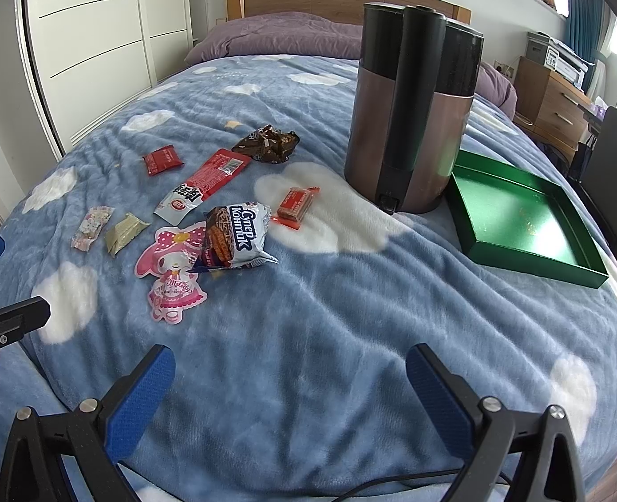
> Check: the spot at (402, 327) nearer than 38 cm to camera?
Yes
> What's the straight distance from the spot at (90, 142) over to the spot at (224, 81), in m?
0.423 m
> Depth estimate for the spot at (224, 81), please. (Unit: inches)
26.7 in
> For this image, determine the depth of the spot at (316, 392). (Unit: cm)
17.9 cm
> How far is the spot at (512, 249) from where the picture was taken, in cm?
24.2 cm
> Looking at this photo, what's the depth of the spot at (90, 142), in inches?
18.4 in
